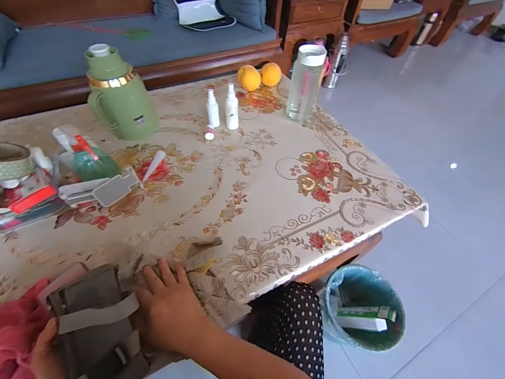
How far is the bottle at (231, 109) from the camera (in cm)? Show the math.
Edges: (231, 82), (232, 130)
Real size ≈ 14.3 cm
Size in pixels = √((232 - 231)² + (130 - 82)²) = 48 px
Focal length ≈ 220 px
Distance = focal length × real size / size in pixels = 220 × 14.3 / 48 = 65.5 cm
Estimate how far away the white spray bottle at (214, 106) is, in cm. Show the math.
Edges: (210, 88), (214, 128)
Real size ≈ 12.1 cm
Size in pixels = √((214 - 210)² + (128 - 88)²) = 40 px
Distance = focal length × real size / size in pixels = 220 × 12.1 / 40 = 66.5 cm
